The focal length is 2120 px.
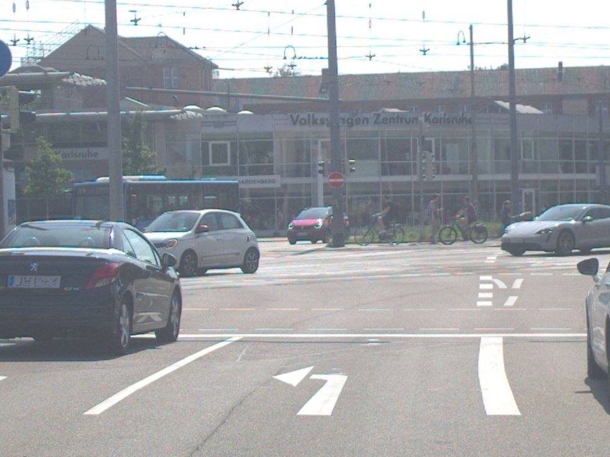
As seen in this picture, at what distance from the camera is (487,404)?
54.0ft

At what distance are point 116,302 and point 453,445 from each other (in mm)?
8160

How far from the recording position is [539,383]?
18.3 m

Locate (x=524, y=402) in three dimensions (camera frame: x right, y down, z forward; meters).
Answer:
(1.71, 1.35, 16.48)

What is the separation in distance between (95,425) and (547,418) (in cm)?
328

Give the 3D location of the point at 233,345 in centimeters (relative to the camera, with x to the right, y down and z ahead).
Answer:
(-78, 127, 2317)

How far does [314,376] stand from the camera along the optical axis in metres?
19.0

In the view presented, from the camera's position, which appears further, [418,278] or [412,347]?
[418,278]

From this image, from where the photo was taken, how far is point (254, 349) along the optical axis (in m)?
22.6

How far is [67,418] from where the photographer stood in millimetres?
15023

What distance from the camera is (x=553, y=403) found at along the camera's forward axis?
16535 millimetres

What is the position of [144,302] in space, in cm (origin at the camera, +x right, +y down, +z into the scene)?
(-164, 75, 2168)

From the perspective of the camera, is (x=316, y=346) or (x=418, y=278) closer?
(x=316, y=346)

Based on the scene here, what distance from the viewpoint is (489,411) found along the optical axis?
15960 mm

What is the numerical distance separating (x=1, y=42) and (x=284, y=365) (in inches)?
394

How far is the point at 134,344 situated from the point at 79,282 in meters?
1.01

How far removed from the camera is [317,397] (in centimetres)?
1695

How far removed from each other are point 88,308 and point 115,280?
428mm

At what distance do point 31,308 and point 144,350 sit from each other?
127 cm

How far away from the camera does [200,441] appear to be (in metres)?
13.7
